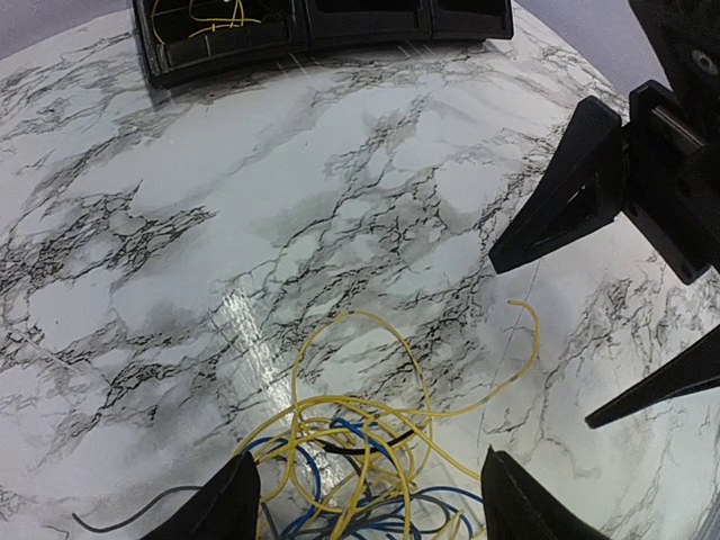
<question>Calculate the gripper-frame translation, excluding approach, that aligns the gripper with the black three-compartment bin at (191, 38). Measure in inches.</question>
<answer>left: 4.8, then up: 5.9</answer>
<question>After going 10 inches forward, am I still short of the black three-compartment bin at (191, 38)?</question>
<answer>No</answer>
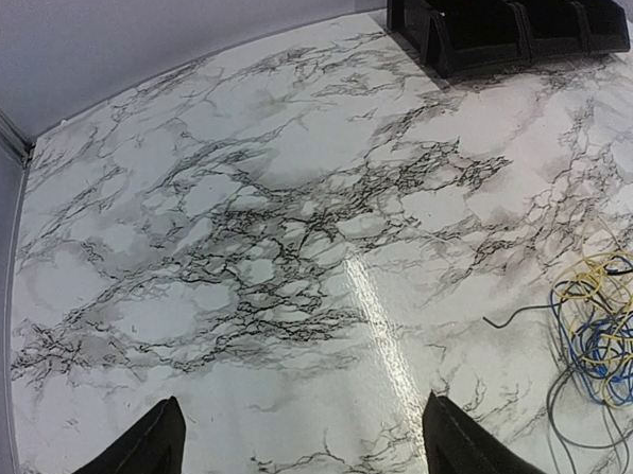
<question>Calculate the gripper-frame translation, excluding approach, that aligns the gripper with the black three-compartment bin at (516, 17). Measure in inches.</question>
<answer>right: 9.7, then up: 7.3</answer>
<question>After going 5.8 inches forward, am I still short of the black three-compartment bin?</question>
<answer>Yes</answer>
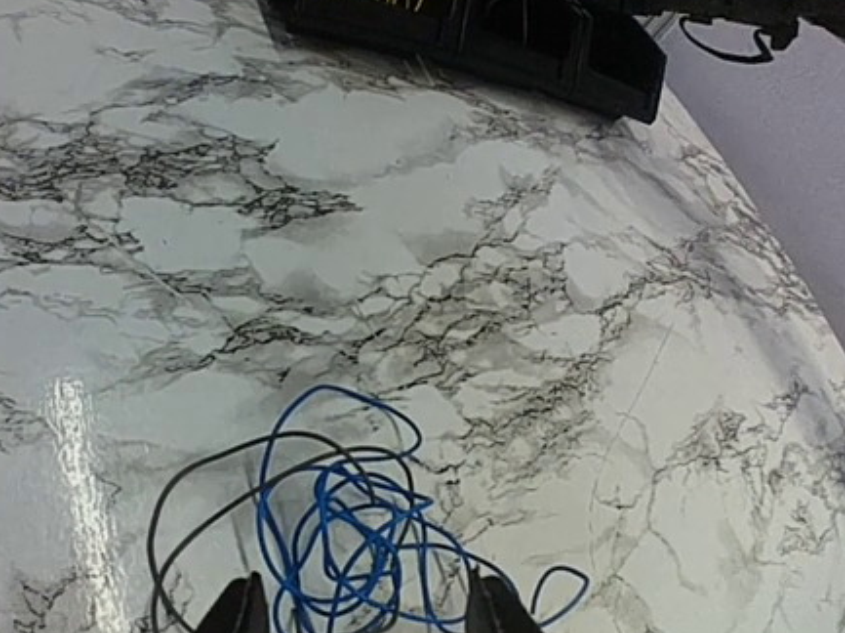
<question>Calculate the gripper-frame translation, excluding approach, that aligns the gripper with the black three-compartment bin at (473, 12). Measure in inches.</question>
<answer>right: 3.0, then up: 2.6</answer>
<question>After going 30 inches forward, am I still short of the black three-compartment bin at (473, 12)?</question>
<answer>No</answer>
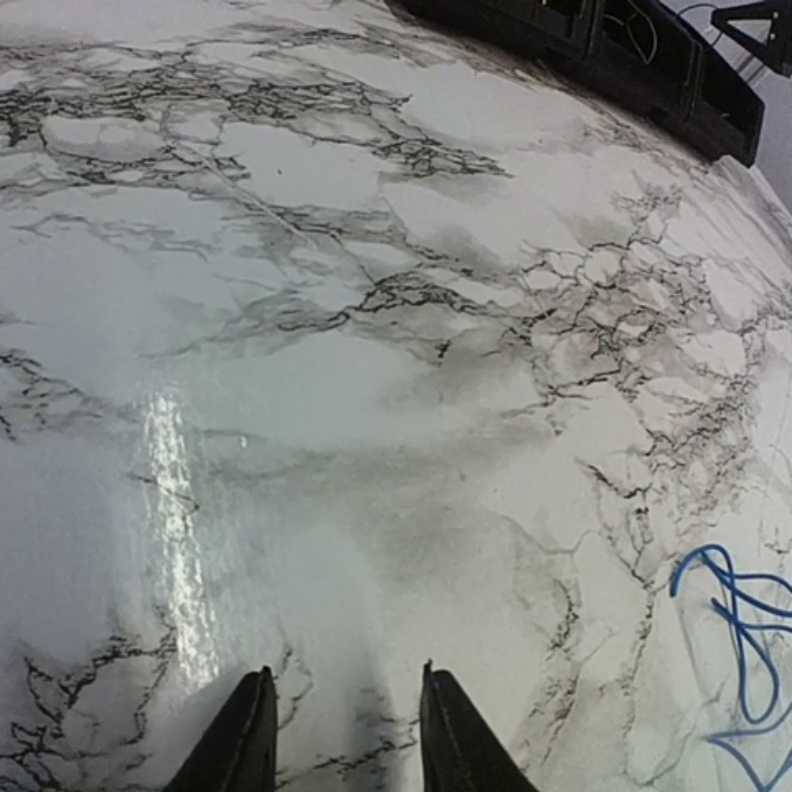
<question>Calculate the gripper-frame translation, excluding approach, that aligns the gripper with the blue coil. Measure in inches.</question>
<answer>right: 6.2, then down: 3.2</answer>
